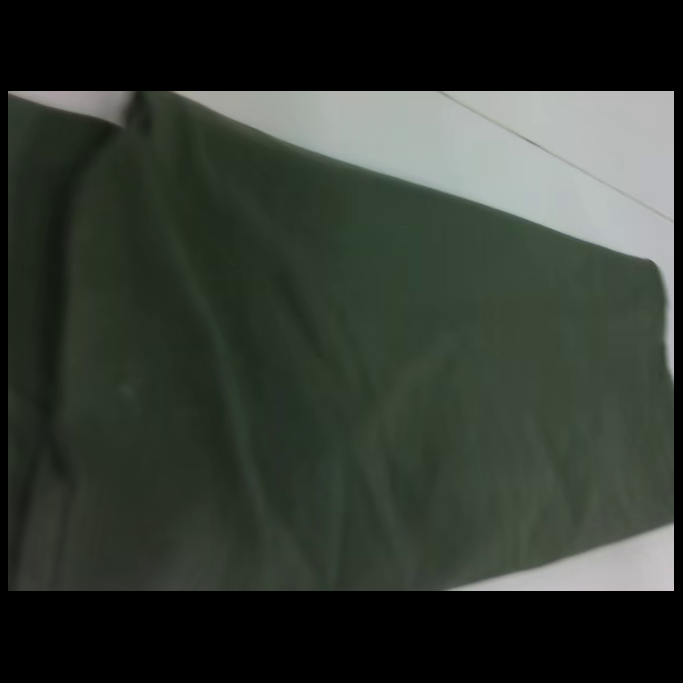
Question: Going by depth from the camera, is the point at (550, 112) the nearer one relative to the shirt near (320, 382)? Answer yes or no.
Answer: no

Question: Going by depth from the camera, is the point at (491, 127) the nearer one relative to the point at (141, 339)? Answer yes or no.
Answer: no

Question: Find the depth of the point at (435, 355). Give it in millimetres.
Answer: 366 mm

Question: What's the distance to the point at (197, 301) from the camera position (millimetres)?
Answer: 265 mm

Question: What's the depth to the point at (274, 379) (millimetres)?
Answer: 282 mm

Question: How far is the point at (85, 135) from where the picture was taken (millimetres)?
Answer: 252 mm

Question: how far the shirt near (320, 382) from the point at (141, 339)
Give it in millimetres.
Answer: 90 mm

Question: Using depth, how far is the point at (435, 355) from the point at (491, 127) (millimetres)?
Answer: 208 mm

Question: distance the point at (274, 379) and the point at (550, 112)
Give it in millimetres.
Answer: 405 mm

